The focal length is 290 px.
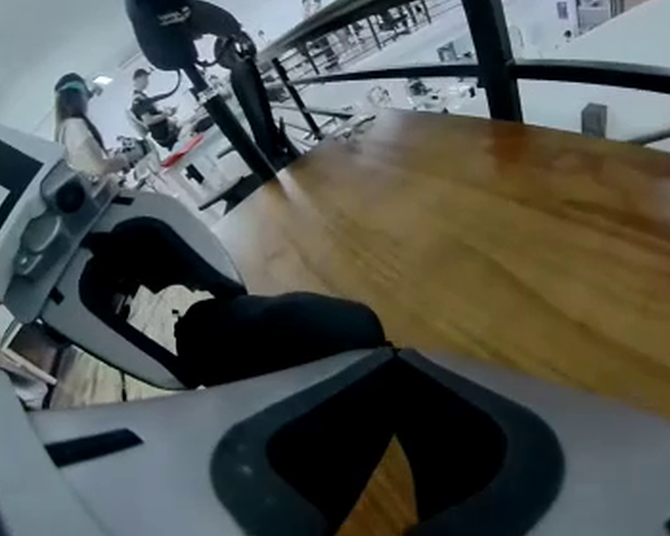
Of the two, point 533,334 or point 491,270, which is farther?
point 491,270

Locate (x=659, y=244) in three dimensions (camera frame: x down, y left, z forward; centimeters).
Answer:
(-0.5, -28.4, 15.9)

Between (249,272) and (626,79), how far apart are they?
64.5 cm

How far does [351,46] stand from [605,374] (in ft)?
17.59

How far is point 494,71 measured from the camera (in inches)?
14.96

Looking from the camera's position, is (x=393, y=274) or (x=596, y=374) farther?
(x=393, y=274)

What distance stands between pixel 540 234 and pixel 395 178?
242 millimetres

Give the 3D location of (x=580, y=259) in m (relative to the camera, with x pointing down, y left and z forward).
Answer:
(0.002, -0.218, 0.203)

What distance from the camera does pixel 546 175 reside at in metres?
0.27

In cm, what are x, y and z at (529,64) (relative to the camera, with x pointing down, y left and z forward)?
(-33.1, -31.4, 32.8)

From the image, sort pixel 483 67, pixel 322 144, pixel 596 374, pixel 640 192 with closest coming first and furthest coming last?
pixel 596 374 < pixel 640 192 < pixel 483 67 < pixel 322 144

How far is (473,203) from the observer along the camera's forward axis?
31.0 cm

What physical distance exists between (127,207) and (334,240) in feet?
0.90

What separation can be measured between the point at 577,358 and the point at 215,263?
25.7 centimetres

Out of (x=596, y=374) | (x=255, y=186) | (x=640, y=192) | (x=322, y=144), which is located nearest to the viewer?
(x=596, y=374)

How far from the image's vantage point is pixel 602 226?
0.20 meters

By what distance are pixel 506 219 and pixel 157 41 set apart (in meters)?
0.68

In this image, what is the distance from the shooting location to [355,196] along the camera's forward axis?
45.2cm

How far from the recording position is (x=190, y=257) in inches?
6.70

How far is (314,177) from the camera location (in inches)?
22.57

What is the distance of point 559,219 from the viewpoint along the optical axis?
234mm

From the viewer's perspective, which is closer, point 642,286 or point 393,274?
point 642,286

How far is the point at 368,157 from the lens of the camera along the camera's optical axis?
0.51 meters
